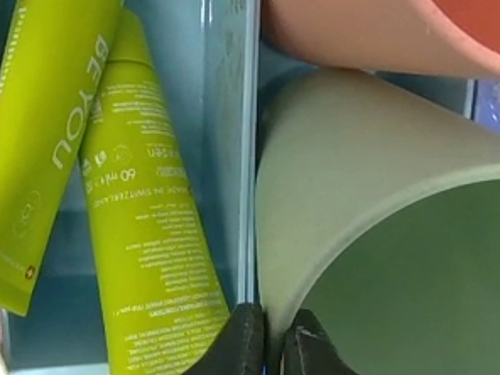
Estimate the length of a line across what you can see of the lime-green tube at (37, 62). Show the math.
True size ≈ 2.7 cm
Edge pixels: (4, 53), (100, 80)
Size in pixels = sqrt((100 - 4)^2 + (80 - 53)^2) = 100 px
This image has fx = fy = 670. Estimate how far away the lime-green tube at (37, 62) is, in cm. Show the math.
Distance from the camera = focal length * true size / size in pixels = 670 * 2.7 / 100 = 18.1 cm
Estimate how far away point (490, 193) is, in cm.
18.9
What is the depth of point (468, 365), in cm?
18.3
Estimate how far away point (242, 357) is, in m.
0.107
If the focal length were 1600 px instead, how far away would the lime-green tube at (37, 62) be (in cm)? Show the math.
Distance from the camera = focal length * true size / size in pixels = 1600 * 2.7 / 100 = 43.2 cm
